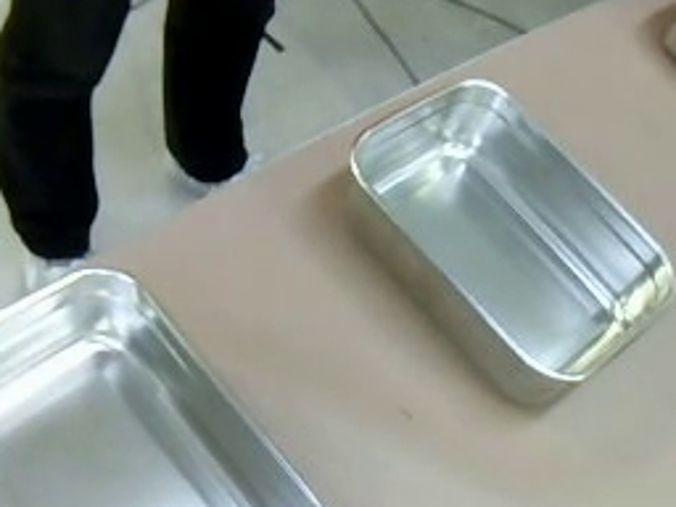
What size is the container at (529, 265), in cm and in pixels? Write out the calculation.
Real size ≈ 19.0 cm
Opposite edges: (392, 119), (614, 356)
Size in pixels = √((614 − 392)² + (356 − 119)²) = 325 px
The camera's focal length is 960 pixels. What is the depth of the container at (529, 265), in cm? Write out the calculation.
Distance from the camera = focal length × real size / size in pixels = 960 × 19.0 / 325 = 56.1 cm
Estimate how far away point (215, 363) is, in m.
0.496
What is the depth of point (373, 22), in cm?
184.0
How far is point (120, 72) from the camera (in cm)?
159.8
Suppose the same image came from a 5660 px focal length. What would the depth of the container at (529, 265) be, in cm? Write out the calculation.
Distance from the camera = focal length × real size / size in pixels = 5660 × 19.0 / 325 = 330.9 cm
